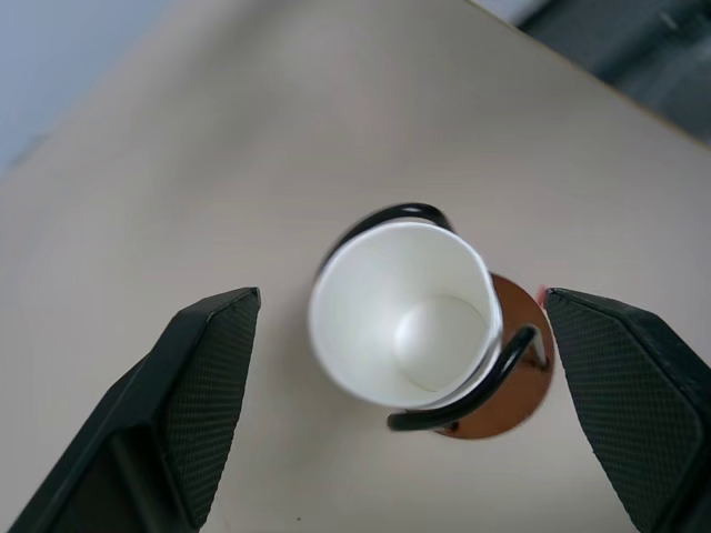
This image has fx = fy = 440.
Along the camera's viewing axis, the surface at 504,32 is 34 cm out.
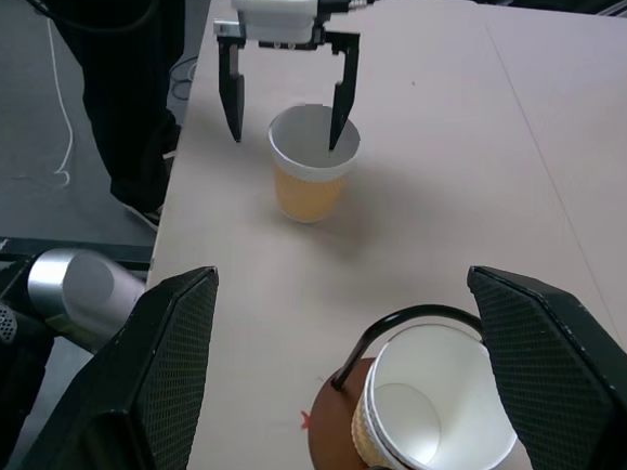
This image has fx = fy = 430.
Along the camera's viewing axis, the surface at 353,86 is 30 cm out.
